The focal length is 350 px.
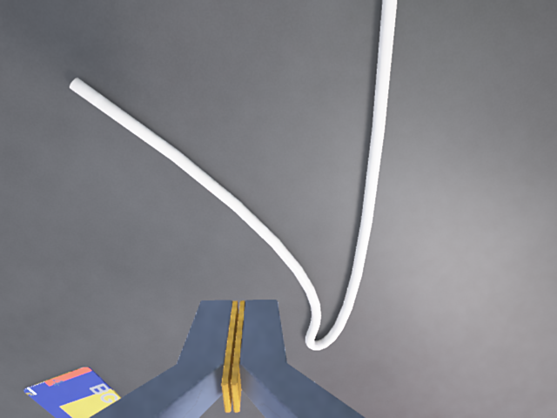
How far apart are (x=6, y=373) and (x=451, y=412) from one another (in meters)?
0.308

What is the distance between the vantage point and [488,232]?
0.184 meters

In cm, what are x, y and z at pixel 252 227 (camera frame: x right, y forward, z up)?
(-1.3, 17.4, -0.9)

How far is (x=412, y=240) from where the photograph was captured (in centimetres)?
18.5

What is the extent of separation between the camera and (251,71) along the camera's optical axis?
146mm

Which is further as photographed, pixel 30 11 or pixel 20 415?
pixel 20 415

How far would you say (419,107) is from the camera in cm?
15.4

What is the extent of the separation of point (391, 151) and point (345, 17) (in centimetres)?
6.1

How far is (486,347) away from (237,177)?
0.194 meters

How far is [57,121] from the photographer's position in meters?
0.154

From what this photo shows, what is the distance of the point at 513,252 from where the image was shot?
190 millimetres

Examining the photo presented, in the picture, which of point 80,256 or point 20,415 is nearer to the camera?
point 80,256

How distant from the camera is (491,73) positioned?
0.485ft

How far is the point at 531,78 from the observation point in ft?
0.489

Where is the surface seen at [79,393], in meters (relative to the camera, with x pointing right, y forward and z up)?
(-0.135, 0.235, -0.125)

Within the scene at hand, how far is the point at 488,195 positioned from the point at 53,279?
0.775 feet
